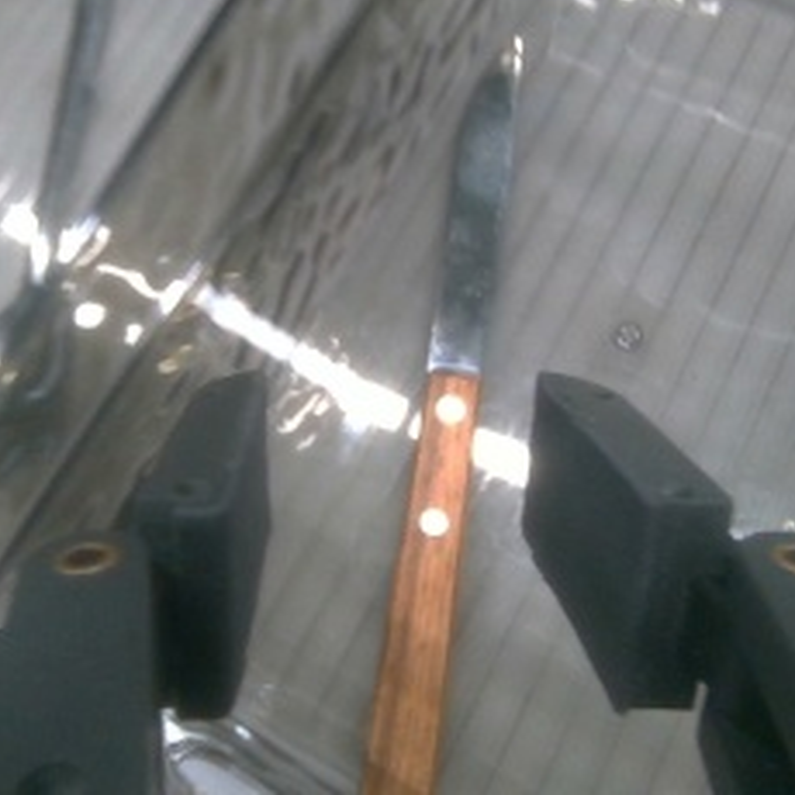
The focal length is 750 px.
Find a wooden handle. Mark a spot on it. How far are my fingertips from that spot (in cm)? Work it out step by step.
Where the fingertips would meet: at (390, 424), depth: about 11.2 cm
Wooden handle: at (437, 537), depth: about 18.0 cm
Ahead = object depth - fingertip depth = 18.0 - 11.2 = 6.8 cm
Right of the fingertips: about 1.7 cm
Down from the fingertips: about 3.1 cm
Distance = sqrt(ahead^2 + right^2 + down^2) = sqrt(6.8^2 + 1.7^2 + 3.1^2) = 7.7 cm
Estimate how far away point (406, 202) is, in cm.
20.8
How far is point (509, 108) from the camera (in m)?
0.213
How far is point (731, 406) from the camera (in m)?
0.187
